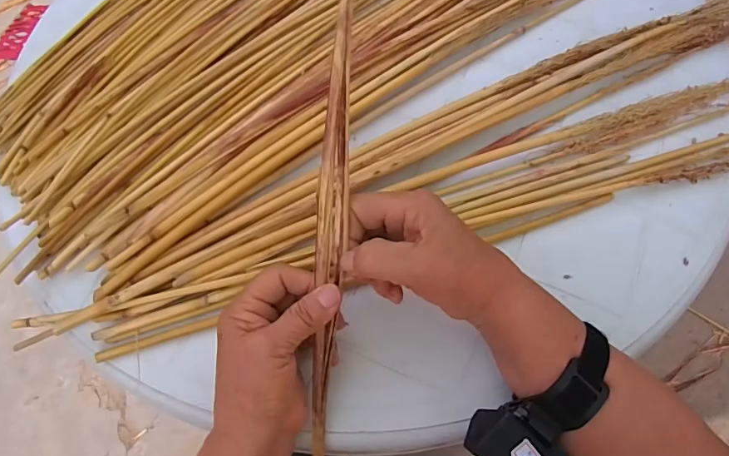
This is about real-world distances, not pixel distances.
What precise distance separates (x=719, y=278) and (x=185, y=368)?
129.5 cm

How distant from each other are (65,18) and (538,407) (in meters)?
0.70

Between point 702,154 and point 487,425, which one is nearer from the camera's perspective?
point 487,425

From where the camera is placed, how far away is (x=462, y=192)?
398 mm

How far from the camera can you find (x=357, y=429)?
33.5cm

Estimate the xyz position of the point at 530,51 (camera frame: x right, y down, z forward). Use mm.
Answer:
(166, -178, 473)

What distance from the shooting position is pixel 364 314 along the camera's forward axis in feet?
1.21

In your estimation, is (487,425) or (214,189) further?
(214,189)

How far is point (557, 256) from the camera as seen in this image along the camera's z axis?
14.84 inches

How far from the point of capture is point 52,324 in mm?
346

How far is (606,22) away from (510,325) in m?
0.39

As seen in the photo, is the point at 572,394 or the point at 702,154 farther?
the point at 702,154

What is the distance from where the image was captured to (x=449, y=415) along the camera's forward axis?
1.103 ft

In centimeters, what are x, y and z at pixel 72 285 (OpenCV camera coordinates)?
(-25.0, 4.7, 38.5)

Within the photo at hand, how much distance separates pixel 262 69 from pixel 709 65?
0.48m

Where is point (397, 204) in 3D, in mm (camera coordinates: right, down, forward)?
(19, -14, 299)

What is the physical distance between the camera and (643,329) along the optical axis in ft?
1.13

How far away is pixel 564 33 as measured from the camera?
47.8cm

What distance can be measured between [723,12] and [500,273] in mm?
497

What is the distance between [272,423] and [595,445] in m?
0.20

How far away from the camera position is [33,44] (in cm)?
54.2
